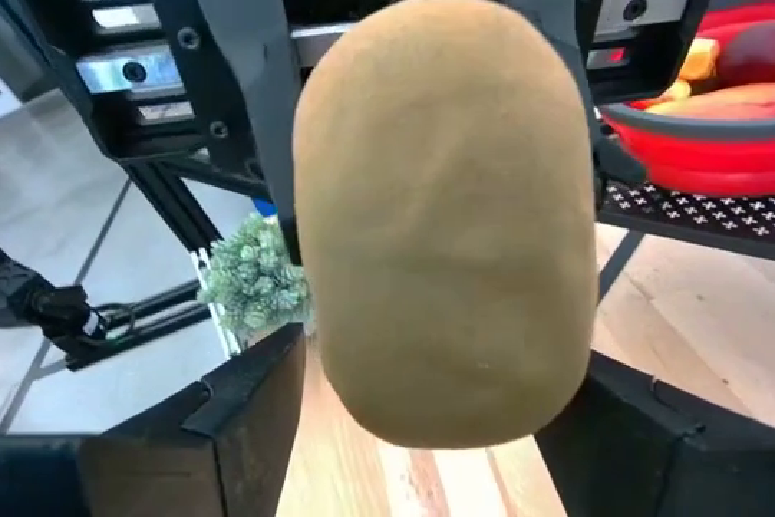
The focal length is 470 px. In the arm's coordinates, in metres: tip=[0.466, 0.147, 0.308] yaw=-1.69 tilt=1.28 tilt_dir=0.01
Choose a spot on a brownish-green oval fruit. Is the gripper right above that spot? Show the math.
Brownish-green oval fruit: at (447, 214)
Spot straight below the gripper: (405, 341)
Gap right in the image ≈ 0.020 m
Gap up in the image ≈ -0.019 m (measured in the arm's xy plane; from this camera angle, the point appears above the landing spot)
Image right, in the arm's axes = (cos(yaw), sin(yaw)) = (cos(-1.69), sin(-1.69)) = (-0.119, -0.993)
Image up, in the arm's axes = (-sin(yaw), cos(yaw)) = (0.993, -0.119)
Move = gap right * image right + gap up * image up = 0.020 * (-0.119, -0.993) + (-0.019) * (0.993, -0.119) = (-0.021, -0.018) m
New position = tip + move = (0.466, 0.147) + (-0.021, -0.018) = (0.445, 0.129) m
Distance to move = sqrt((-0.021)^2 + (-0.018)^2) = 0.028 m
Lined up (within 0.02 m)? 0.028 >= 0.02, so no
